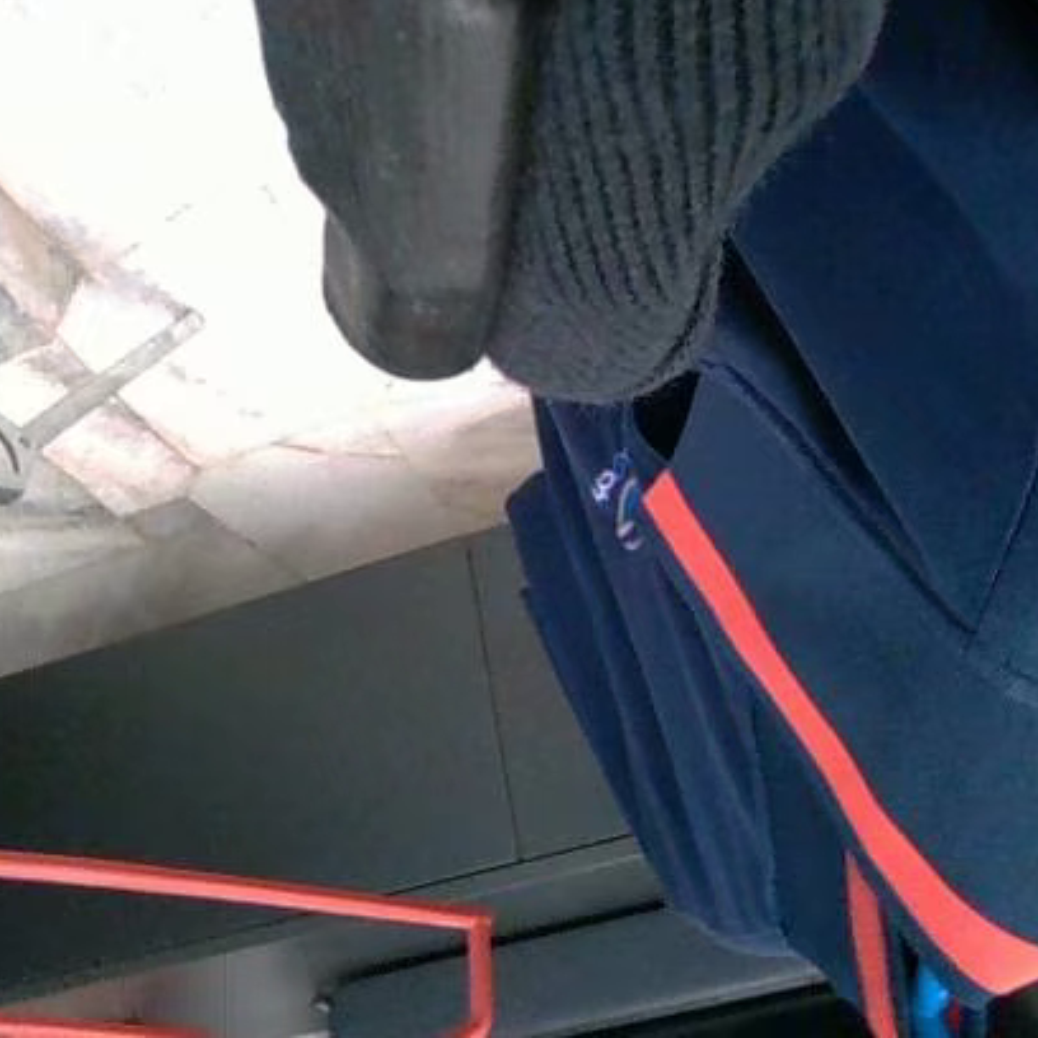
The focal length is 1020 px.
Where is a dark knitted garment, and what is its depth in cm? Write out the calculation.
Location: (716, 8)
Opposite edges: (538, 62), (810, 124)
Size in the image = sqrt((810 - 538)^2 + (124 - 62)^2) = 279 px
Real size: about 2.0 cm
Depth = focal length * real size / size in the image = 1020 * 2.0 / 279 = 7.3 cm
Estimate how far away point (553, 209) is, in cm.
7.4
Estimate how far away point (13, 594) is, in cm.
134.4
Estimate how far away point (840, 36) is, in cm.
7.1
